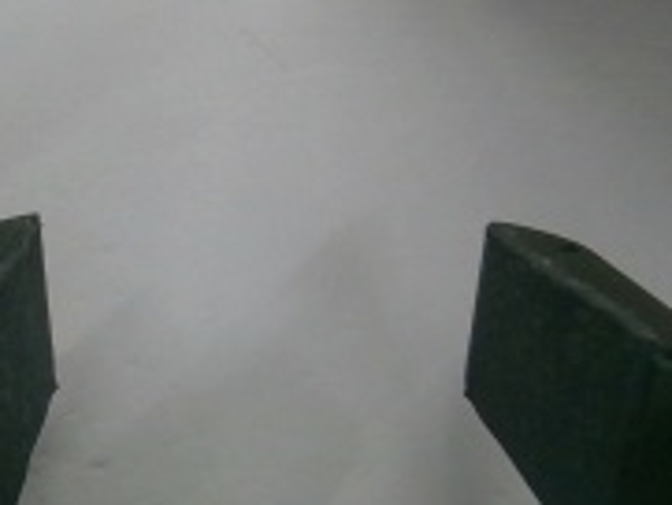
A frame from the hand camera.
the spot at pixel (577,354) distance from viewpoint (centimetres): 8.2
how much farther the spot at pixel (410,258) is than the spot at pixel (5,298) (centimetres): 5.6
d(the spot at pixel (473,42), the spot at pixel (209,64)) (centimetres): 5.4
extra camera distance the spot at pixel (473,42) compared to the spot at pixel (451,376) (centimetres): 4.0
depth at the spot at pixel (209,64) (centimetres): 15.0
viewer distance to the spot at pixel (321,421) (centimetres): 11.9
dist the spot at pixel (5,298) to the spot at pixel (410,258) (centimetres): 7.3
